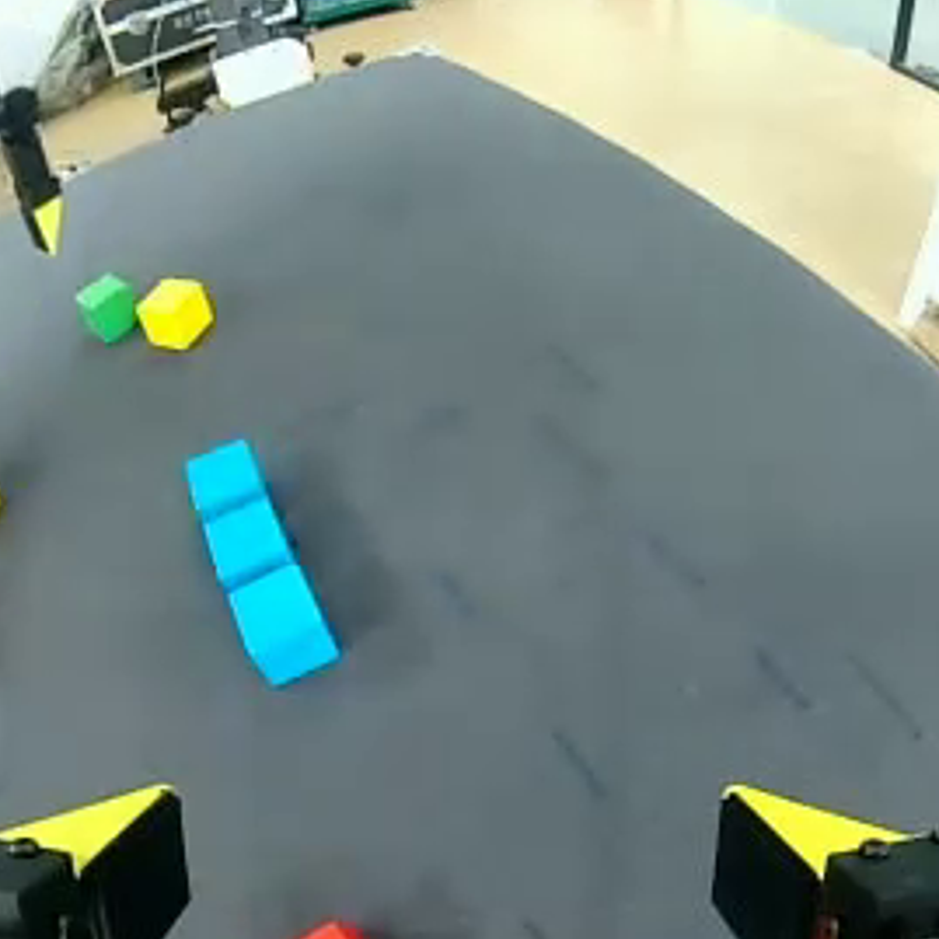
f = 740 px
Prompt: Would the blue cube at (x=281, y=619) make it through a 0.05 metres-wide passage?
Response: yes

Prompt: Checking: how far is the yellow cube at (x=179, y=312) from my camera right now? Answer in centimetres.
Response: approximately 39.4 centimetres

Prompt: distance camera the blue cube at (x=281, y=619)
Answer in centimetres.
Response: approximately 26.5 centimetres

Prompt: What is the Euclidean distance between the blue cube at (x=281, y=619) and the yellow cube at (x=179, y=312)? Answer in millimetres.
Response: approximately 231 millimetres

